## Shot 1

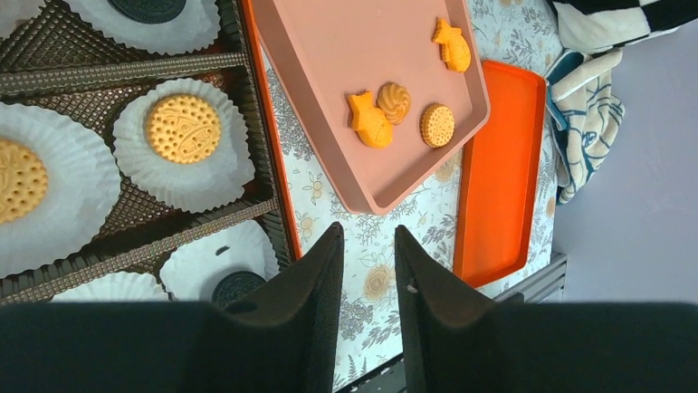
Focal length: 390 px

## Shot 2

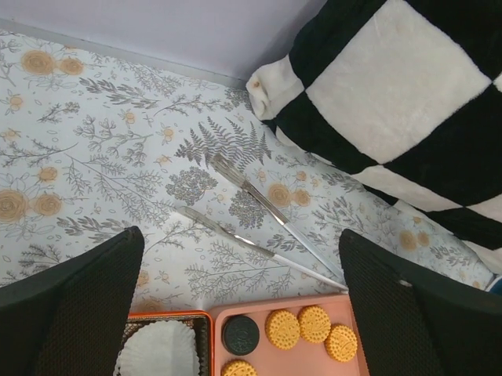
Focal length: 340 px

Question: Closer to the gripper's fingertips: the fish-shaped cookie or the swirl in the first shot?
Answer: swirl

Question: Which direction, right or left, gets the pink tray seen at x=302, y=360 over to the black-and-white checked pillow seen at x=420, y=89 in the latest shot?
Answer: right

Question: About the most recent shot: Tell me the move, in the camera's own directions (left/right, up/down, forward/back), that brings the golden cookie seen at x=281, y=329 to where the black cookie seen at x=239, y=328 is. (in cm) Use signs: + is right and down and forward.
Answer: (-5.3, -1.0, -2.2)

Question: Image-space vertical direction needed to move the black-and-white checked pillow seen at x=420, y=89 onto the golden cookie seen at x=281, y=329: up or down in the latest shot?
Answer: down

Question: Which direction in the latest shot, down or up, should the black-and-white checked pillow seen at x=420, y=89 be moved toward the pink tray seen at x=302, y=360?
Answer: down

